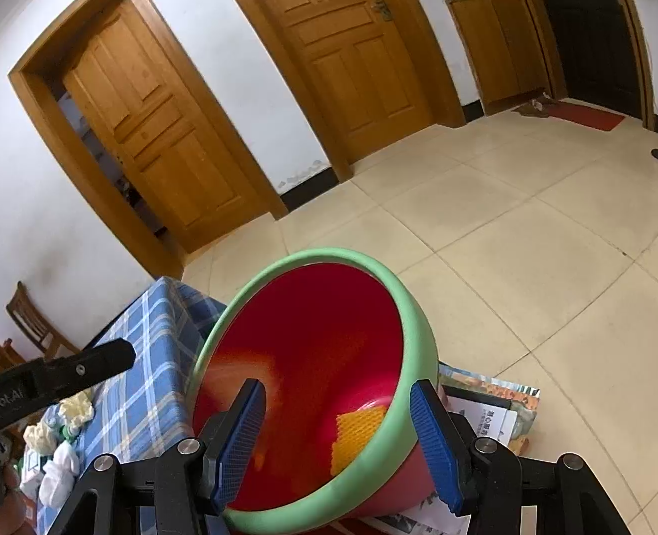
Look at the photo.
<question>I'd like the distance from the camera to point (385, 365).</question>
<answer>Approximately 38.7 centimeters.</answer>
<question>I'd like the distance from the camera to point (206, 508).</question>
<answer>Approximately 5.7 centimeters.</answer>
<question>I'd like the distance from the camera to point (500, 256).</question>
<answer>Approximately 86.7 centimeters.</answer>
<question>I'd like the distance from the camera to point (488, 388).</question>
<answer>Approximately 35.1 centimeters.</answer>
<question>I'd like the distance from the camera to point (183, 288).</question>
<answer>Approximately 47.5 centimeters.</answer>
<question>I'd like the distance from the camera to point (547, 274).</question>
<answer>Approximately 73.4 centimeters.</answer>
